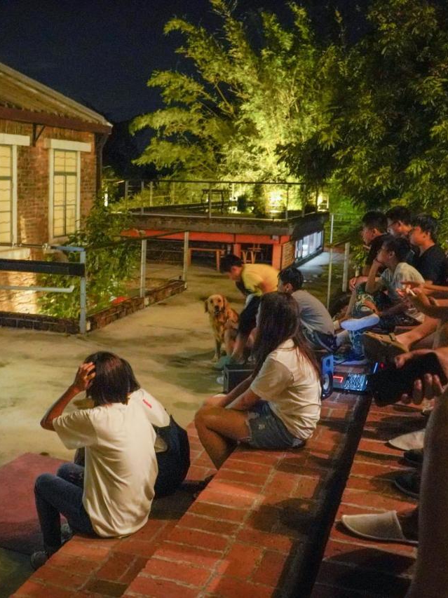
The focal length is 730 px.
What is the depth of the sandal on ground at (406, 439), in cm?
389.1
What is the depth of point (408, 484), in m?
3.320
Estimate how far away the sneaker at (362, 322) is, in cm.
594.5
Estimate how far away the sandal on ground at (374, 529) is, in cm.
285.2
